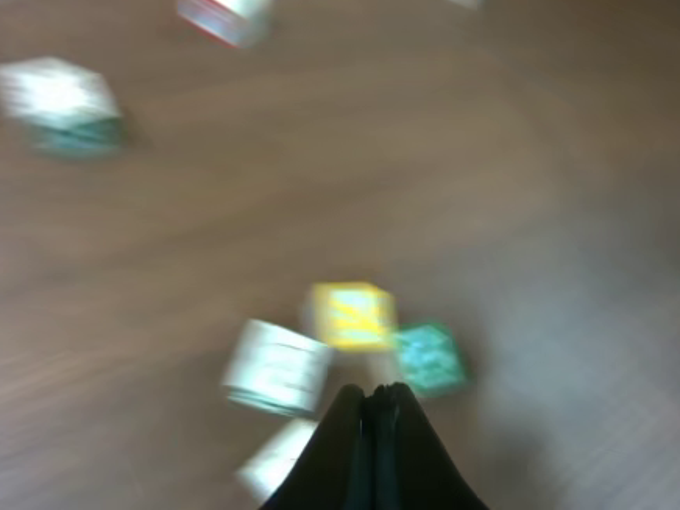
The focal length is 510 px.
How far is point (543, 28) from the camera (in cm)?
45.5
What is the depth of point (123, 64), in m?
0.296
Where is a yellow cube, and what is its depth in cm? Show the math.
Position in the image: (351, 304)
Endpoints: (353, 283), (353, 350)
Size in pixels = 350 - 283 = 67 px
Real size ~ 3.2 cm
Distance from the camera = focal length * real size / size in pixels = 510 * 3.2 / 67 = 24.4 cm
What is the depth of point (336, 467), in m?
0.063
